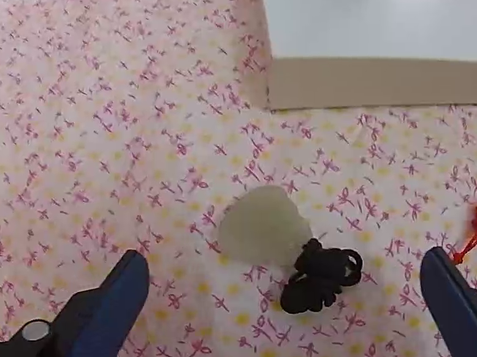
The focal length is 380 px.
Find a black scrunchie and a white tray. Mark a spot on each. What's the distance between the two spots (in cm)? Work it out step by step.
Black scrunchie: pixel (322, 272), depth ≈ 12.4 cm
White tray: pixel (444, 29), depth ≈ 22.8 cm
Gap in the image plane ≈ 15.6 cm
Depth gap = 22.8 - 12.4 = 10.4 cm
Distance = √(gap in the image plane² + depth gap²) = √(15.6² + 10.4²) = 18.7 cm
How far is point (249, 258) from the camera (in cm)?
14.0
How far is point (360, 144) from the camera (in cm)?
17.2
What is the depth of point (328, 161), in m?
0.165
